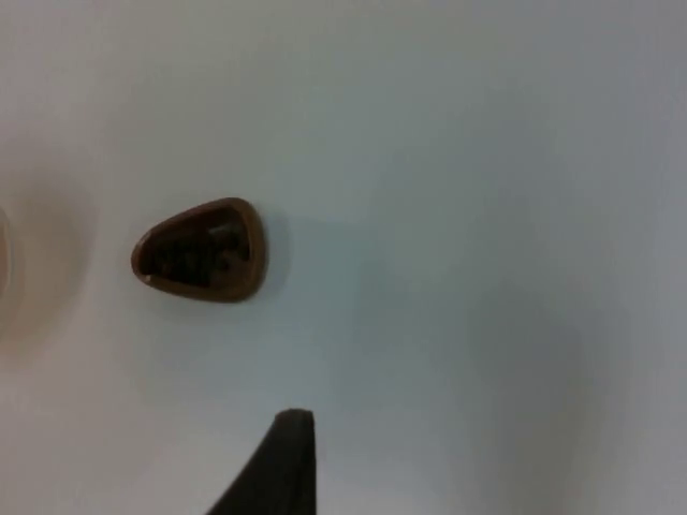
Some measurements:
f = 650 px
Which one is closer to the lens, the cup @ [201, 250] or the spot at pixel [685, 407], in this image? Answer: the spot at pixel [685, 407]
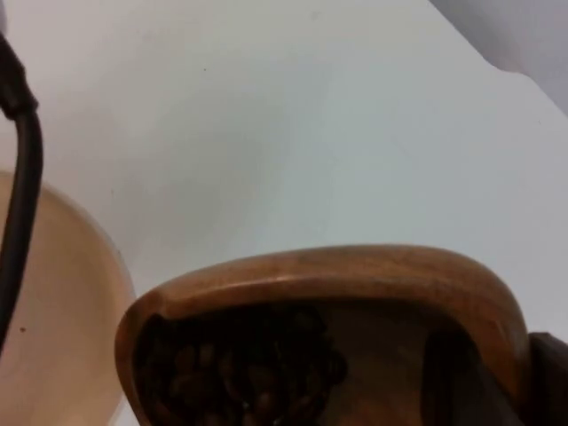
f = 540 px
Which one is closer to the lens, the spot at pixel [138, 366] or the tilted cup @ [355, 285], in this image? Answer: the tilted cup @ [355, 285]
